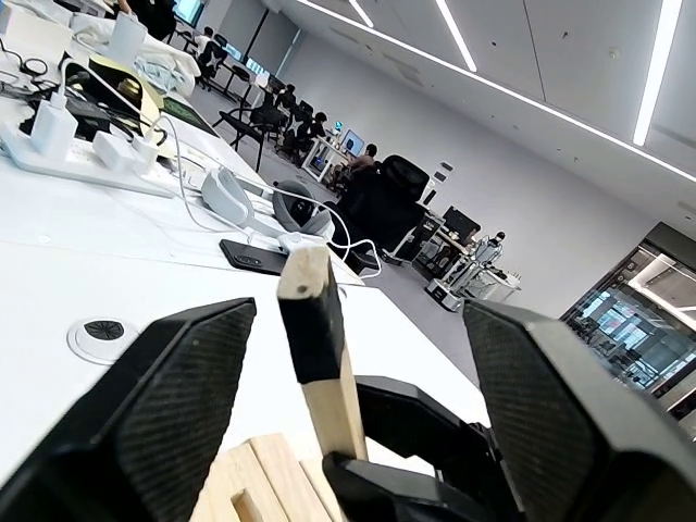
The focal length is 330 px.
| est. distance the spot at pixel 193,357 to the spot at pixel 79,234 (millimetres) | 419 |
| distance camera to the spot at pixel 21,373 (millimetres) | 225 |
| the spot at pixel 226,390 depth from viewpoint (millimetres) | 82 |
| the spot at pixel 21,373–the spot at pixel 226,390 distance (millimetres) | 247 |
